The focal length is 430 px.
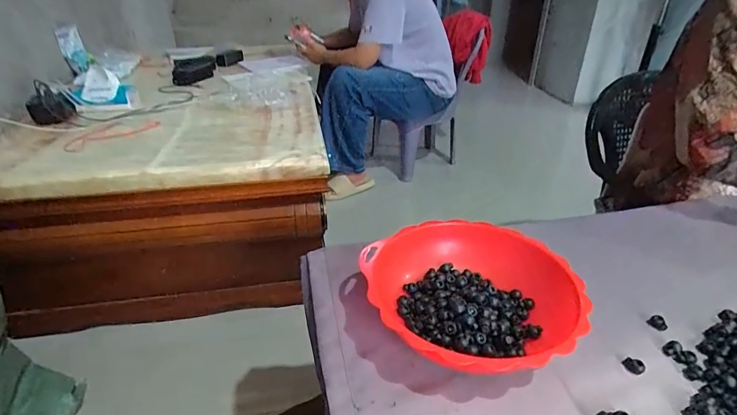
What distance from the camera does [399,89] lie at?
1.762 metres

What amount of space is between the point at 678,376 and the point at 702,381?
0.071 feet

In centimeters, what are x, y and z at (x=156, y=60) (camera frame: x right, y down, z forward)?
(-101.5, -70.3, 204.6)

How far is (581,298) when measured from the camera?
470 millimetres

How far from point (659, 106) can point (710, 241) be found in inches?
13.41

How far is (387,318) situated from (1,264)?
1.118 metres

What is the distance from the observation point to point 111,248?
44.26 inches

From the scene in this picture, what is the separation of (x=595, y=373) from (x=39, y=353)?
1409mm

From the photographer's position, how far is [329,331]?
0.518 metres

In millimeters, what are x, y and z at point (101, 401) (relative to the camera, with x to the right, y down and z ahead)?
(-766, 555, 1224)

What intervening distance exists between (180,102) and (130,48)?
3.140ft

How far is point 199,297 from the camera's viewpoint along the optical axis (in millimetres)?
1267

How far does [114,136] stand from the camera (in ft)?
3.964

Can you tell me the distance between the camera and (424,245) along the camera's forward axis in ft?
1.869

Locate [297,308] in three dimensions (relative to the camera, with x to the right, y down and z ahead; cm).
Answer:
(-22.0, 31.3, 132.2)

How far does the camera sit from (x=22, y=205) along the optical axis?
1027 mm

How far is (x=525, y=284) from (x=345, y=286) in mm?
238

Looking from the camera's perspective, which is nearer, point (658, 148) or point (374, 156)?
point (658, 148)

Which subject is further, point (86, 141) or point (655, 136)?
point (86, 141)

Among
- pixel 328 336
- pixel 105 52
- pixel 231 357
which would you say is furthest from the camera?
pixel 105 52

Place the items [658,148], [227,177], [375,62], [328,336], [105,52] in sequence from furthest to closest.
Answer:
1. [105,52]
2. [375,62]
3. [227,177]
4. [658,148]
5. [328,336]

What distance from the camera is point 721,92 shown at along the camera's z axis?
0.708m

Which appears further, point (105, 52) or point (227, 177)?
point (105, 52)
